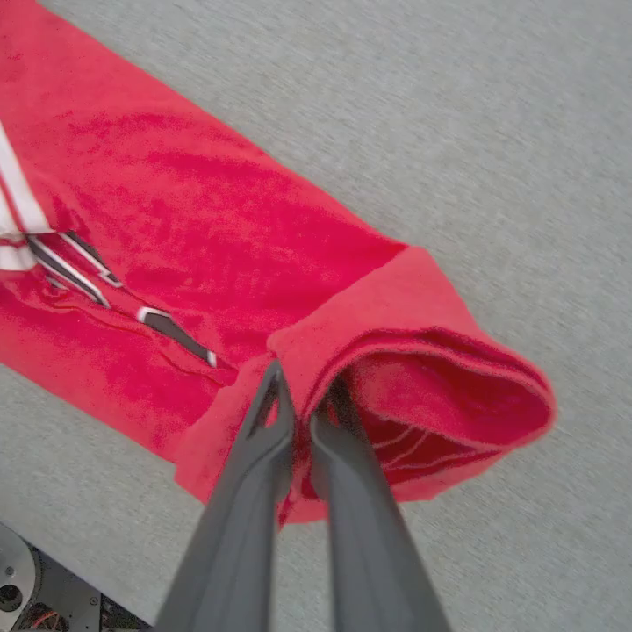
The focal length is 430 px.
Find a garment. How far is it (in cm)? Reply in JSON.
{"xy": [7, 181], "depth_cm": 19.9}
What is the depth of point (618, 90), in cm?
23.1
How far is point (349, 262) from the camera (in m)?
0.200
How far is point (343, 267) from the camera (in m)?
0.200
